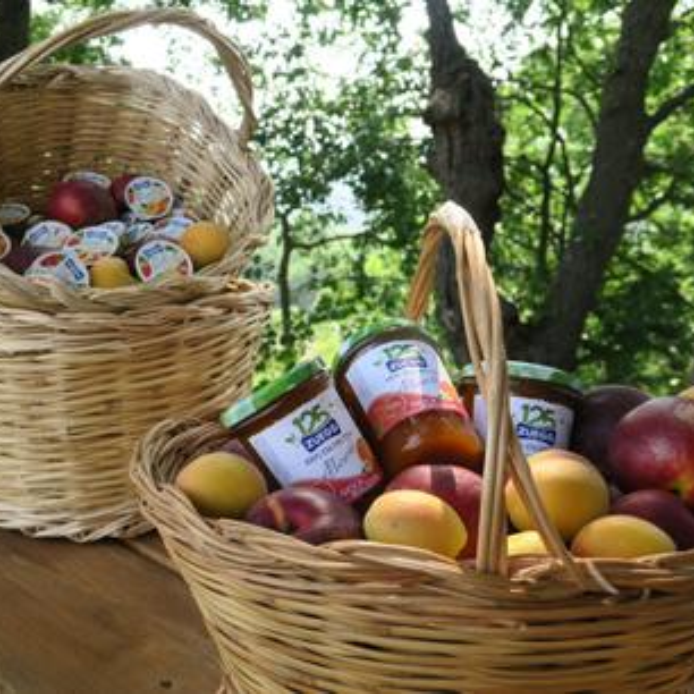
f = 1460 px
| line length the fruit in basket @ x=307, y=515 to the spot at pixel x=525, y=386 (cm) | 18.7 |
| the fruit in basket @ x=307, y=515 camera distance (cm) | 81.1 |
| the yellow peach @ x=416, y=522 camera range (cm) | 77.2 |
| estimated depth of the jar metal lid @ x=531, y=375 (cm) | 91.3 |
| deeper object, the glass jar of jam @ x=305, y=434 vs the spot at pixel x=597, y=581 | glass jar of jam @ x=305, y=434 |
